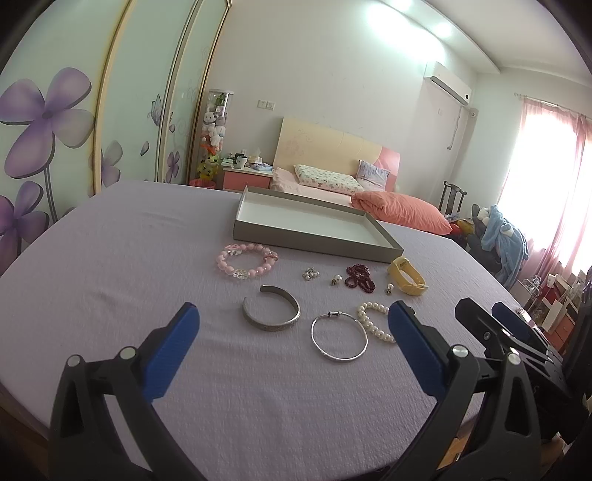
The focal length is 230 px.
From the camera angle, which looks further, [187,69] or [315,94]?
[315,94]

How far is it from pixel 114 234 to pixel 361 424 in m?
0.417

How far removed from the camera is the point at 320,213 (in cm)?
57.1

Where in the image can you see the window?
(547,177)

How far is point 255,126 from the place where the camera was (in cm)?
211.5

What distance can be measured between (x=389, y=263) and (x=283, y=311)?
269 millimetres

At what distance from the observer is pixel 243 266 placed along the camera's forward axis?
312mm

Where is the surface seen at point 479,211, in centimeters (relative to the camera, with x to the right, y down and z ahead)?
(196.5, -31.3, 181.7)

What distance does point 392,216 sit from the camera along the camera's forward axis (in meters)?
1.394

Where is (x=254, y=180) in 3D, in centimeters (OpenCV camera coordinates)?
(-38.1, -57.1, 204.7)

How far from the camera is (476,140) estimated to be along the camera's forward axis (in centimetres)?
223.7

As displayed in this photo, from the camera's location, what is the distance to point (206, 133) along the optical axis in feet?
6.159

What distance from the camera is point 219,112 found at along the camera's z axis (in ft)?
5.890

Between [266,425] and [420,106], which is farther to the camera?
[420,106]

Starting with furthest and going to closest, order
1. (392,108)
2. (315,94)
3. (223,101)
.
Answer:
(392,108) > (315,94) > (223,101)

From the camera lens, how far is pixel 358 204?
1788mm

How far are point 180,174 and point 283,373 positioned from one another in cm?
212.9

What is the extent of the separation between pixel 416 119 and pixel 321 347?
3.078 m
